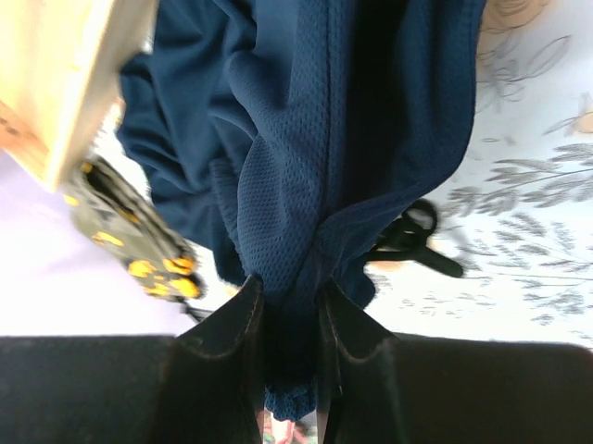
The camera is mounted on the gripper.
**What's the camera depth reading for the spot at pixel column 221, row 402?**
Somewhere near 55 millimeters.

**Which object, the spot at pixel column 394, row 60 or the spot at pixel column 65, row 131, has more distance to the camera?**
I'd go with the spot at pixel column 65, row 131.

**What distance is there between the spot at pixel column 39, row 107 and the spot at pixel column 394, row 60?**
Around 577 millimeters.

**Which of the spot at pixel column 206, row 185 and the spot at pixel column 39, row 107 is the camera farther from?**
The spot at pixel column 39, row 107 is the more distant one.

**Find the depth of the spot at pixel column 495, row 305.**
Depth: 274 millimeters.

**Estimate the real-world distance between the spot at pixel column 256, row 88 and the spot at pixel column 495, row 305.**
approx 242 millimeters

